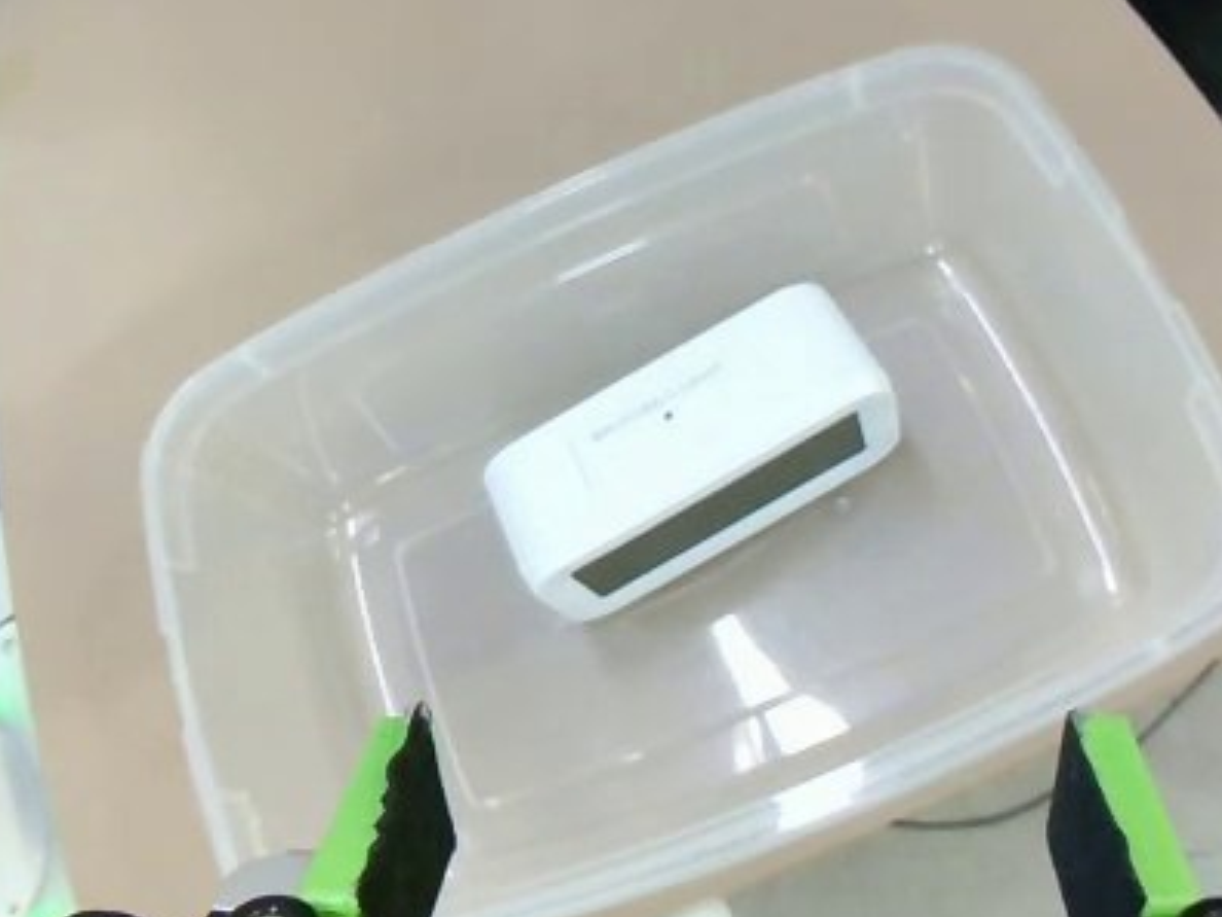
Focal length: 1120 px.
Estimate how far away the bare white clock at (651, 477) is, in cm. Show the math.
Physical span ≈ 13.1 cm
Endpoints: (512, 557), (869, 353)
Span in the image = sqrt((869 - 512)^2 + (557 - 353)^2) = 411 px
Depth = focal length * physical span / span in the image = 1120 * 13.1 / 411 = 35.7 cm
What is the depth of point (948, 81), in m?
0.350
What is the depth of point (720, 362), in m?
0.361
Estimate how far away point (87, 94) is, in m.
0.591
